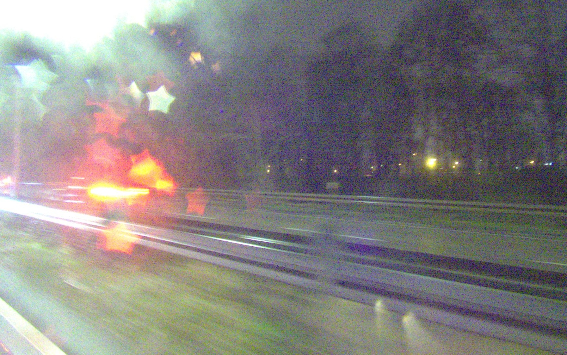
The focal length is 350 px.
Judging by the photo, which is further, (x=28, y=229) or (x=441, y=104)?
(x=441, y=104)

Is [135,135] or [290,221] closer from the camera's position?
[290,221]

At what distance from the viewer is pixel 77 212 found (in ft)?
20.1

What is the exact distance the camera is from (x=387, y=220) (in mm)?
12353

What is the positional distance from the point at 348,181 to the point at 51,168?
46.0 metres

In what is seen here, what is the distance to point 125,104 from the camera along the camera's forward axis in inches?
2261

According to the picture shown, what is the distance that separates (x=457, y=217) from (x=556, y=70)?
67.2ft

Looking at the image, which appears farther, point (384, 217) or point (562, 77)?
point (562, 77)

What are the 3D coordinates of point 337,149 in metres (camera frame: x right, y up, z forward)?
(4.88, 2.42, 31.81)

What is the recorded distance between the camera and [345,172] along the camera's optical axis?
3381cm

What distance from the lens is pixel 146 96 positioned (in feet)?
188

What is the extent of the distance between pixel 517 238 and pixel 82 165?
47.6m

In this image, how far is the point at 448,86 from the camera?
3166 centimetres

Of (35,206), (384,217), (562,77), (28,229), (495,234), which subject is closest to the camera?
(35,206)

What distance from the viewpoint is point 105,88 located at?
2355 inches

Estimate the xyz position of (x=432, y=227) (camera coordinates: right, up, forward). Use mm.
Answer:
(4624, -1494, 11192)

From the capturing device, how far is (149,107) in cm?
5880

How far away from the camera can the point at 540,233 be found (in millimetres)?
9894

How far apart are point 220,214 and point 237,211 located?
130 centimetres

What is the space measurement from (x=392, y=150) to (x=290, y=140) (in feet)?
87.2

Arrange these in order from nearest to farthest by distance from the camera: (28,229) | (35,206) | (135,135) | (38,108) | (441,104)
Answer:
(35,206)
(28,229)
(441,104)
(135,135)
(38,108)

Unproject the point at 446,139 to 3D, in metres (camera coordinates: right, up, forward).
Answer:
(14.53, 3.29, 32.02)

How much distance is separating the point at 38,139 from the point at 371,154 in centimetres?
6230
